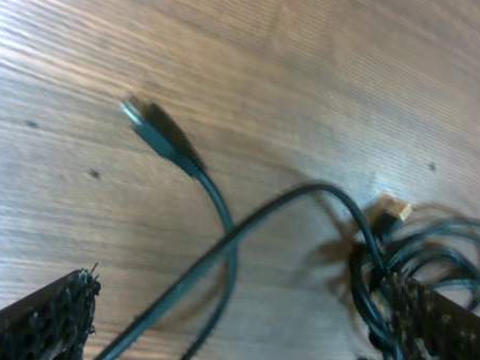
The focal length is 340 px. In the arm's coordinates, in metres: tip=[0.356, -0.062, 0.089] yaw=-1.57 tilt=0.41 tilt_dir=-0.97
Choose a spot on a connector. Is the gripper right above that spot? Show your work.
Connector: pixel (154, 126)
Where the gripper would land: (184, 191)
Gap right in the picture ≈ -0.014 m
Gap up in the picture ≈ 0.036 m
Picture right, in the arm's axes = (cos(yaw), sin(yaw)) = (cos(-1.57), sin(-1.57)) = (0.001, -1.000)
Picture up, in the arm's axes = (-sin(yaw), cos(yaw)) = (1.000, 0.001)
Move = gap right × picture right + gap up × picture up = -0.014 × (0.001, -1.000) + 0.036 × (1.000, 0.001) = (0.036, 0.014) m
Target = tip + move = (0.356, -0.062) + (0.036, 0.014) = (0.392, -0.048) m
Length of the move = √(0.036² + 0.014²) = 0.039 m
Lined up (within 0.02 m)? 0.039 ≥ 0.02, so no
